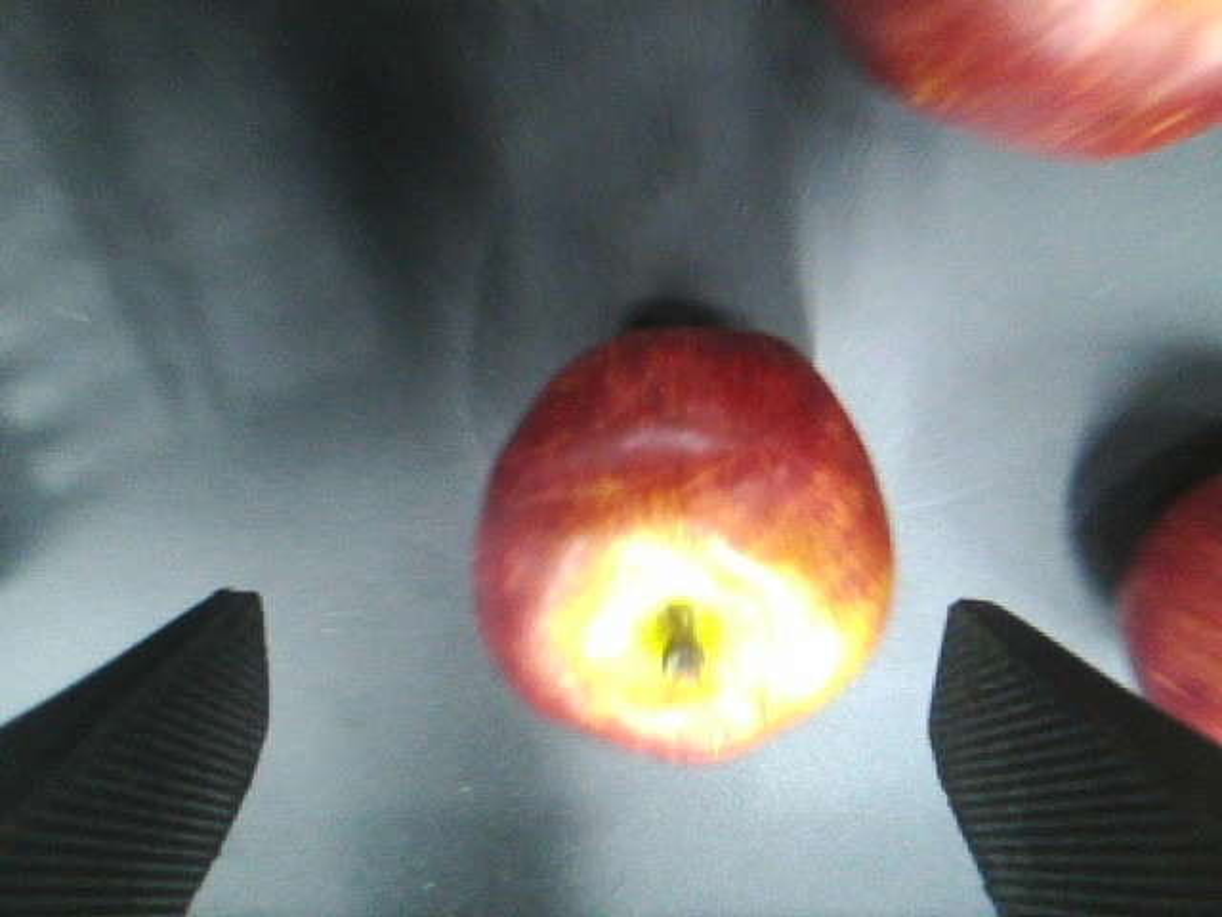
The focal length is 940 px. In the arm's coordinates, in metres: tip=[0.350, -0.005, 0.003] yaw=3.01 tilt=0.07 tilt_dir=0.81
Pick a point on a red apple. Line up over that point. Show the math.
Red apple: pixel (684, 547)
Going straight down, the gripper lands at: (627, 549)
Offset right in the picture ~ 0.009 m
Offset up in the picture ~ 0.001 m
Picture right, in the arm's axes = (cos(yaw), sin(yaw)) = (cos(3.01), sin(3.01)) = (-0.991, 0.131)
Picture up, in the arm's axes = (-sin(yaw), cos(yaw)) = (-0.131, -0.991)
Move = offset right * picture right + offset up * picture up = 0.009 * (-0.991, 0.131) + 0.001 * (-0.131, -0.991) = (-0.009, 0.000) m
New position = tip + move = (0.350, -0.005) + (-0.009, 0.000) = (0.341, -0.005) m
Length of the move = sqrt((-0.009)**2 + 0.000**2) = 0.009 m
Lined up to begin with (within 0.02 m)? 0.009 < 0.02, so yes
